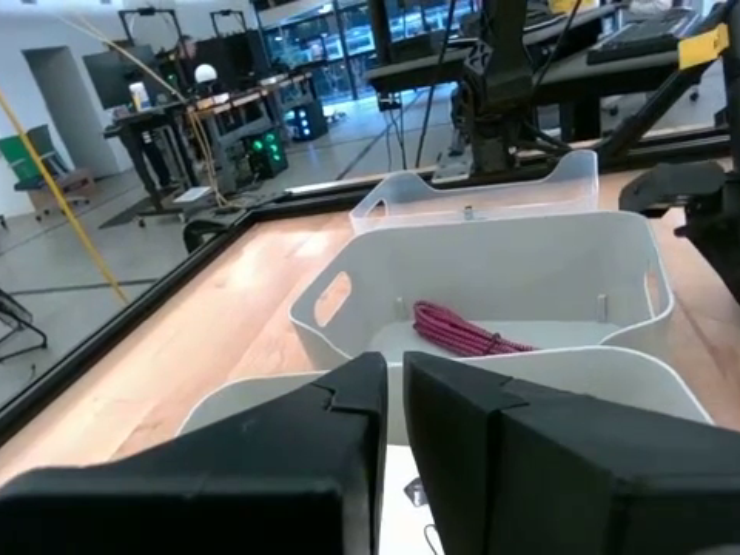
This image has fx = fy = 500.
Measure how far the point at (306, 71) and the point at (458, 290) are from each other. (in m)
4.35 m
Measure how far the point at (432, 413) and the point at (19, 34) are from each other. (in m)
5.83 m
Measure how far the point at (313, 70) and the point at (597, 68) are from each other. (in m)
3.79 m
